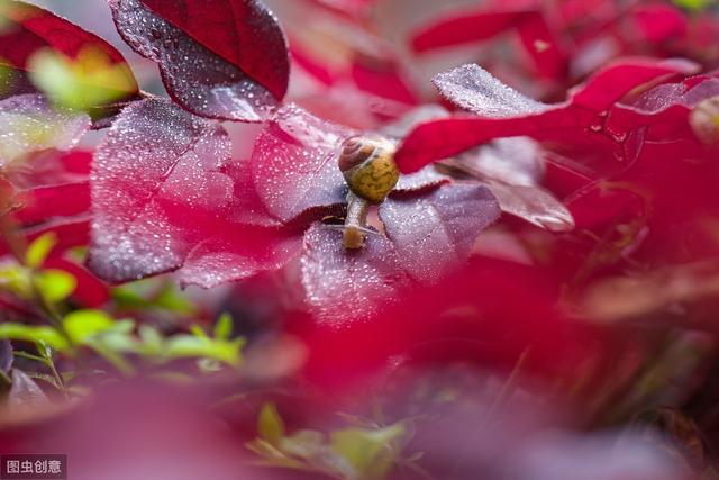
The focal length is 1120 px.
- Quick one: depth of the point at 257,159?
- 213 millimetres
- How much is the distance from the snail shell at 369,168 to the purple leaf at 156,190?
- 39 millimetres
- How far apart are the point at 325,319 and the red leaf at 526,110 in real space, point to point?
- 55 millimetres
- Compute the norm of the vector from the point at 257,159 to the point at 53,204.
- 52 millimetres
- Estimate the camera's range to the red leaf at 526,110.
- 205 millimetres
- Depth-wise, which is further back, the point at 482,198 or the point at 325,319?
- the point at 482,198
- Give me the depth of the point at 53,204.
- 237 millimetres
